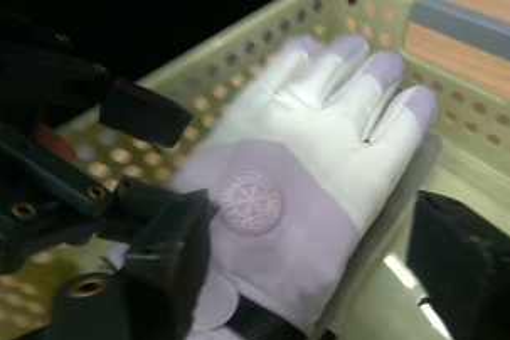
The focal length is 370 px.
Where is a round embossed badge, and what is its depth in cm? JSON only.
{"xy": [251, 194], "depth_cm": 16.7}
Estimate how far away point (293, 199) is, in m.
0.168
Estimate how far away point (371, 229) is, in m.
0.220
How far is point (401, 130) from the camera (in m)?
0.182
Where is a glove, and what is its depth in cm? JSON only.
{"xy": [300, 160], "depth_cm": 17.5}
